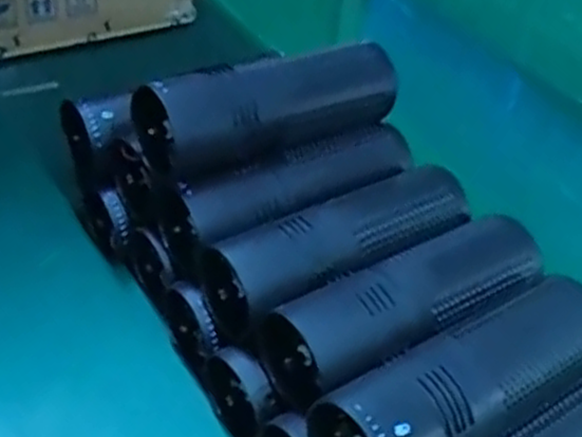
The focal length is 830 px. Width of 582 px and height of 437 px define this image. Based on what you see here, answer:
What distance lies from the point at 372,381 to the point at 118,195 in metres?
0.238

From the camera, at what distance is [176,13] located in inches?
33.73

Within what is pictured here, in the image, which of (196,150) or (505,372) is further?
(196,150)

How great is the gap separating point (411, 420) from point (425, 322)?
64mm

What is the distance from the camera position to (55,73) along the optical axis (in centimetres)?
80.7

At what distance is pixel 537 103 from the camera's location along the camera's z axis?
2154 mm

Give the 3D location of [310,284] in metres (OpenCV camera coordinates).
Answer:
(0.010, 0.034, 0.438)

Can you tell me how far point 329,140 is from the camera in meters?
0.529

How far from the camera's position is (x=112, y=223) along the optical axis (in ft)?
1.835

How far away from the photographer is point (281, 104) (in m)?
0.503

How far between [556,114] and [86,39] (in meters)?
1.578

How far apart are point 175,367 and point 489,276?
0.192 m

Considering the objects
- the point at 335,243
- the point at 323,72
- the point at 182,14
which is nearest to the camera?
the point at 335,243

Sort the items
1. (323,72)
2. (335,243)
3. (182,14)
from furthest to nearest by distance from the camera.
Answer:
1. (182,14)
2. (323,72)
3. (335,243)

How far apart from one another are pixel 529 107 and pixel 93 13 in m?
1.578

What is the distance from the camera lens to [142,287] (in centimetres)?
54.8

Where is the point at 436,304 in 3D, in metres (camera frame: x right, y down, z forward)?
(0.075, 0.044, 0.428)

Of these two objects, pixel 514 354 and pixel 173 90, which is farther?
pixel 173 90

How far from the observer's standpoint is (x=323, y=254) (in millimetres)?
460

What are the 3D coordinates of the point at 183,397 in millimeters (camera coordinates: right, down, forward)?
(-63, 104, 487)

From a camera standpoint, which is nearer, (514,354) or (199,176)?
(514,354)

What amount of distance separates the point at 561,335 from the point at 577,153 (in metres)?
1.755

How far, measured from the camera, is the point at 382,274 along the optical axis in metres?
0.434
